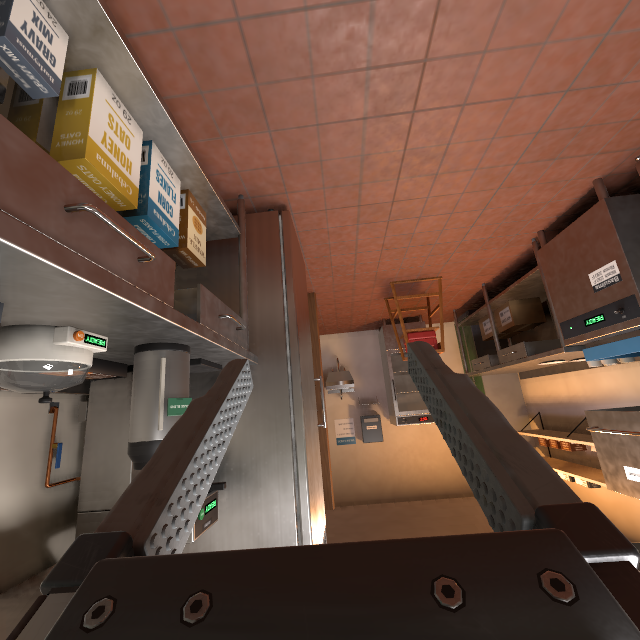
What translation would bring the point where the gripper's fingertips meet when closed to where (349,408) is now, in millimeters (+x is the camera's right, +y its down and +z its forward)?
(436, 1298, 4630)

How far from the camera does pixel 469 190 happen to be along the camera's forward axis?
183.8 centimetres

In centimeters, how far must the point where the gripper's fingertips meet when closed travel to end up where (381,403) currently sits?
485.7

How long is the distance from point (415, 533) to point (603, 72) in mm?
3801

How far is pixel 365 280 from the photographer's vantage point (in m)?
3.031

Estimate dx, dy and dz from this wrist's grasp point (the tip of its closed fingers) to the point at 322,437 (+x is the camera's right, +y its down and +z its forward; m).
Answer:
(0.018, 1.015, 2.673)

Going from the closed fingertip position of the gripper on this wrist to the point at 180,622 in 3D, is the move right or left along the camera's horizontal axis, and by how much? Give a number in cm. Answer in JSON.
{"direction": "left", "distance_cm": 2.4}

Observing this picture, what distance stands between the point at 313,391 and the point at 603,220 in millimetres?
1938

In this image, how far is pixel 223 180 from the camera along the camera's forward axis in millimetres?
1589

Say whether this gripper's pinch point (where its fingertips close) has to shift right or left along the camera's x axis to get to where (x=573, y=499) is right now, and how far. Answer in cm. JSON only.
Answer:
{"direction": "right", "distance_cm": 5.0}

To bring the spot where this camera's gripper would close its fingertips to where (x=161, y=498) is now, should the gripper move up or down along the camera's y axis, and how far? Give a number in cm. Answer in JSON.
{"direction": "down", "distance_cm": 2.3}

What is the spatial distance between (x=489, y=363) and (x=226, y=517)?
295.4cm

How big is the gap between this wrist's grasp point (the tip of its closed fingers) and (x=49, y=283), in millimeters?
554

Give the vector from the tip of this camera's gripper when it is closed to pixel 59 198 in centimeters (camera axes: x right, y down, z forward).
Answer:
(-39.8, -20.7, 31.9)

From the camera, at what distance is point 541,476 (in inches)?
2.95

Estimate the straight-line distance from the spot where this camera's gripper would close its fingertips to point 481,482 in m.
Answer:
0.092

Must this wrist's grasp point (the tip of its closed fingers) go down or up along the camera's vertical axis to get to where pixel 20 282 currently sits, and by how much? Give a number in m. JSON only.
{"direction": "up", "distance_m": 0.081}

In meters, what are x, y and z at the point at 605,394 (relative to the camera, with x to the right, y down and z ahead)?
(2.480, 0.647, 2.790)

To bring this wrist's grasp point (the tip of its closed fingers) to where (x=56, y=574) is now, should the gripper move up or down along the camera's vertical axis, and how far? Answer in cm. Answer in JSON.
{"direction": "down", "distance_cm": 2.7}

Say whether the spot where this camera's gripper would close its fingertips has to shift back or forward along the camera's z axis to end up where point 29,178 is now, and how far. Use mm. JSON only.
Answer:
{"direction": "forward", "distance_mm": 273}
